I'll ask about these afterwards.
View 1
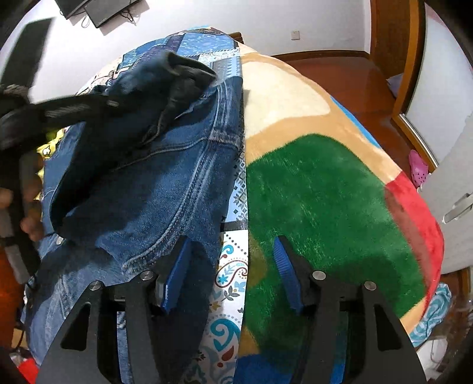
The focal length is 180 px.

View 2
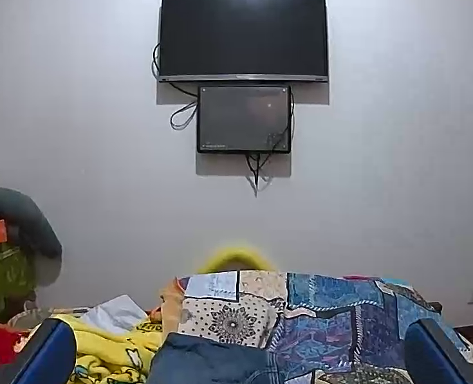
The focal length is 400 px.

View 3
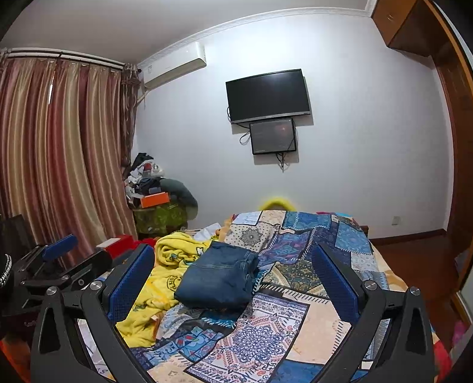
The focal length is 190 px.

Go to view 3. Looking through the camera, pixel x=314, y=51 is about 49.1 in away.
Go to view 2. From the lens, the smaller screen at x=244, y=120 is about 63.2 in away.
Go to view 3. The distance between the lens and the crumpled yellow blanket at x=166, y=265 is 27.1 in.
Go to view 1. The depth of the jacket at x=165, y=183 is 5.5 in.
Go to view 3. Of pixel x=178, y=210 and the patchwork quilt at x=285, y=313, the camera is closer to the patchwork quilt at x=285, y=313.
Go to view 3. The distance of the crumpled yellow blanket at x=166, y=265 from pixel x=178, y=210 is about 48.4 in.
